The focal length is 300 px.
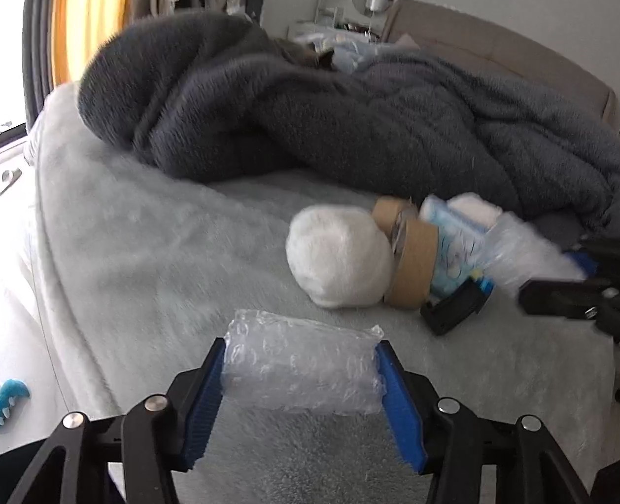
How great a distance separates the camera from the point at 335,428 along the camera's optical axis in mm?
117

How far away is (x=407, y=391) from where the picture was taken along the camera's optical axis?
82 millimetres

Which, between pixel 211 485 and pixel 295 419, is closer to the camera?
pixel 211 485

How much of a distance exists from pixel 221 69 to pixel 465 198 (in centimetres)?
22.3

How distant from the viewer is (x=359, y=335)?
114 millimetres

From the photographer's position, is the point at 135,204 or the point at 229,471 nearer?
the point at 229,471

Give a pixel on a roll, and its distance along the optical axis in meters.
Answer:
(300, 368), 0.095 meters

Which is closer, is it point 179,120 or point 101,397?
point 101,397

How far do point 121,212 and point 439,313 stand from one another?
9.60 inches

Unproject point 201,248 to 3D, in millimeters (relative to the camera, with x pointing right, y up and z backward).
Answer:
(-72, 3, -192)

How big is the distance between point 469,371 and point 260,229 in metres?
0.171

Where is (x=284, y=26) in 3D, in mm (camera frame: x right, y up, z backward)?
(-186, 1803, -1924)

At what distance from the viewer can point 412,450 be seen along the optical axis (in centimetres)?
6.5

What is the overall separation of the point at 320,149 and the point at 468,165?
0.614 ft

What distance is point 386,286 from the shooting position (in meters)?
0.172

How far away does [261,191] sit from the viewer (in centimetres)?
27.9

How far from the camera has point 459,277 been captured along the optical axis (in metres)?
0.189

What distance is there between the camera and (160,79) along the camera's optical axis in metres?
0.231
